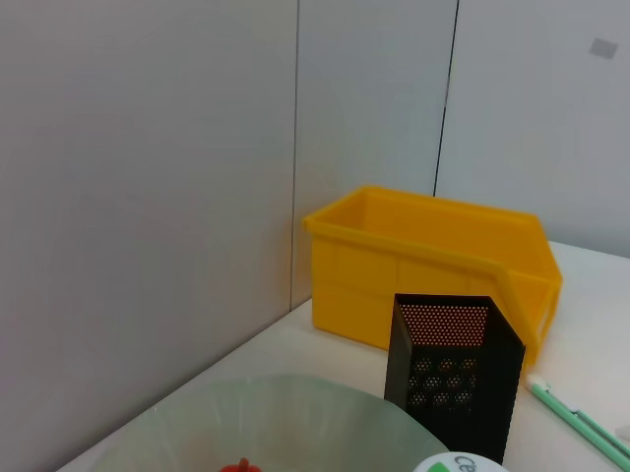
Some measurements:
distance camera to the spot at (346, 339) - 588 millimetres
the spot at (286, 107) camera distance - 550 millimetres
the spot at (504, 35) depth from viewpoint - 831 millimetres
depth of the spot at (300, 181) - 599 millimetres
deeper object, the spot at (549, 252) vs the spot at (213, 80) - The spot at (549, 252)
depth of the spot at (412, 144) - 830 millimetres
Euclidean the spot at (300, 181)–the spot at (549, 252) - 252 millimetres
